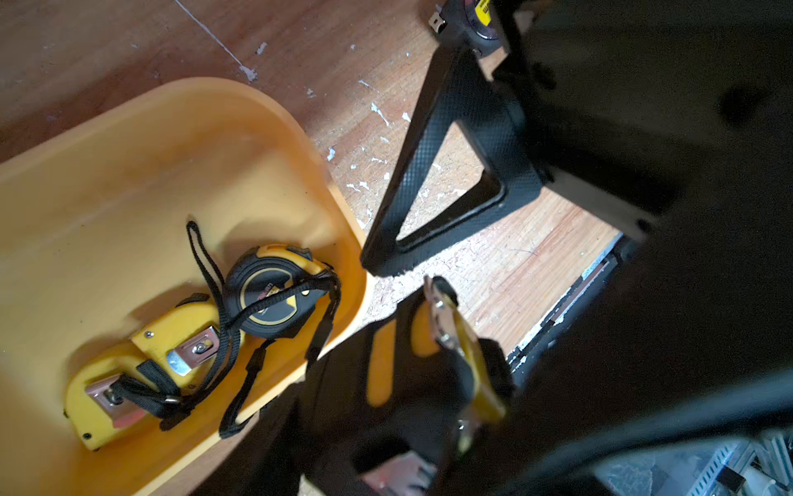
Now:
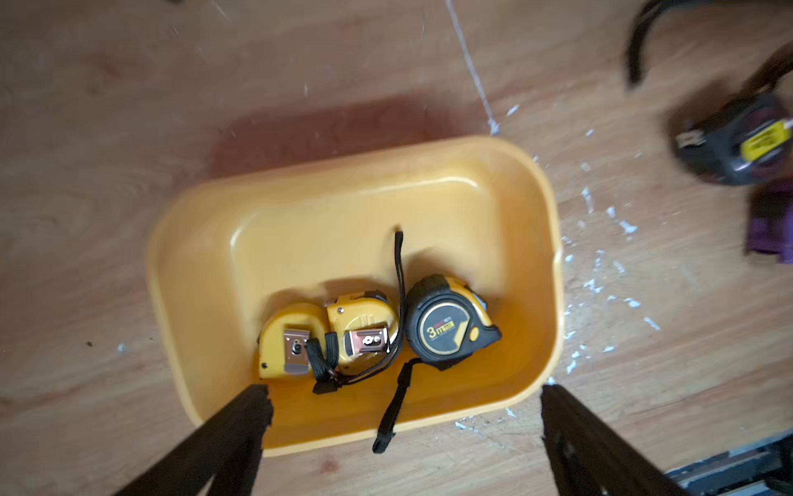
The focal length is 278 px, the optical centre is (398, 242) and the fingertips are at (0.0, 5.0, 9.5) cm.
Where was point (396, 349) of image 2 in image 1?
[236, 341]
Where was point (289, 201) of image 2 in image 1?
[29, 244]
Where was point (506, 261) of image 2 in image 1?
[321, 204]
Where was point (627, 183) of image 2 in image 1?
[409, 84]
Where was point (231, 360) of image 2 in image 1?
[51, 450]
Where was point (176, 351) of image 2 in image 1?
out of view
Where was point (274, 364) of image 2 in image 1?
[100, 428]
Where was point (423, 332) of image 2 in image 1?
[250, 311]
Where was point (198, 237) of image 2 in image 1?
out of view
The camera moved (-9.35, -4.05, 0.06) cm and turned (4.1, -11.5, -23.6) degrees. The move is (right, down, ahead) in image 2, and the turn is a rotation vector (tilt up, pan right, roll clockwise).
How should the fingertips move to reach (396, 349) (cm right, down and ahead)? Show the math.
In image 1: (236, 341)
Lens distortion: small
With the camera's turn undone = (236, 341) rotated by (-4.1, 11.5, 23.6) degrees = (274, 295)
Shift in x = 274 − 396 = -122 px
Pixels from centre = 274 − 398 = -124 px
Depth = (focal length × move right − pixels from centre × move ahead) ÷ shift = (278 × (-9.35) − (-124) × 0.06) ÷ (-122) = (-2599.3 − (-7.44)) ÷ (-122) = -2591.86 ÷ (-122) = 21.2 cm
Right of the camera ≈ -0.1 cm
Down from the camera ≈ 7.7 cm
From the fingertips = (right, down, depth) − fingertips = (-0.1, 7.7, 21.2) − (0.0, 5.0, 9.5) = (-0.1, 2.7, 11.7) cm
Would closing now pinch that exact spot? no
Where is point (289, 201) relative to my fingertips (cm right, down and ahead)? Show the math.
In image 1: (29, 244)
Lens distortion: small
With the camera's turn undone = (29, 244) rotated by (-4.1, 11.5, 23.6) degrees = (173, 153)
Shift in x = 173 − 289 = -116 px
Pixels from centre = 173 − 398 = -225 px
Depth = (focal length × move right − pixels from centre × move ahead) ÷ shift = (278 × (-9.35) − (-225) × 0.06) ÷ (-116) = (-2599.3 − (-13.5)) ÷ (-116) = -2585.8 ÷ (-116) = 22.3 cm
Right of the camera ≈ -8.8 cm
Down from the camera ≈ -3.0 cm
From the fingertips = (right, down, depth) − fingertips = (-8.8, -3.0, 22.3) − (0.0, 5.0, 9.5) = (-8.8, -8.0, 12.8) cm
Would closing now pinch that exact spot? no
